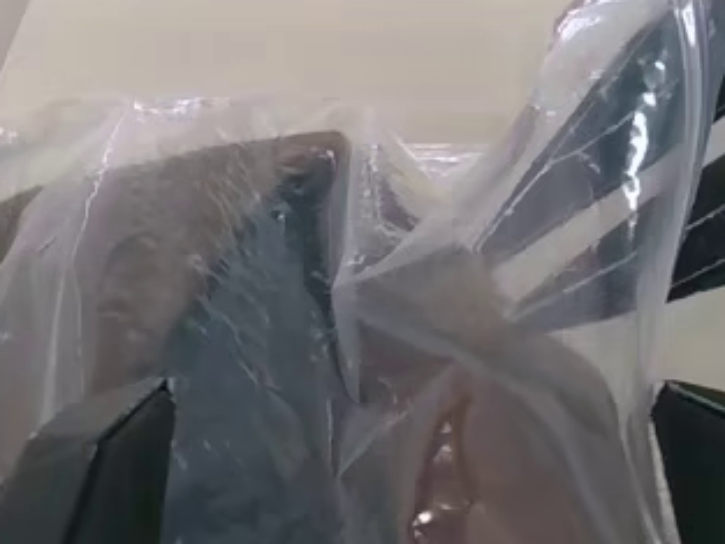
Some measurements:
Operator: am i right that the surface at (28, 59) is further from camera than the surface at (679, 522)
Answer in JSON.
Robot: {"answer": true}
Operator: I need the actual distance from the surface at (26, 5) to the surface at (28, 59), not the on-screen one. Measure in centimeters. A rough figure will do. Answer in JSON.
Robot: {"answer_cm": 3}
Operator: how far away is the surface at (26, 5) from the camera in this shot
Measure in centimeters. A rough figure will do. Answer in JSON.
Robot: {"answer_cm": 34}
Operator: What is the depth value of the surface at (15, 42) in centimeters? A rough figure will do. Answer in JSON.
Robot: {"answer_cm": 32}
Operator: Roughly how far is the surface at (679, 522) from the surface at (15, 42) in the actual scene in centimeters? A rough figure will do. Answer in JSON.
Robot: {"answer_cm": 29}
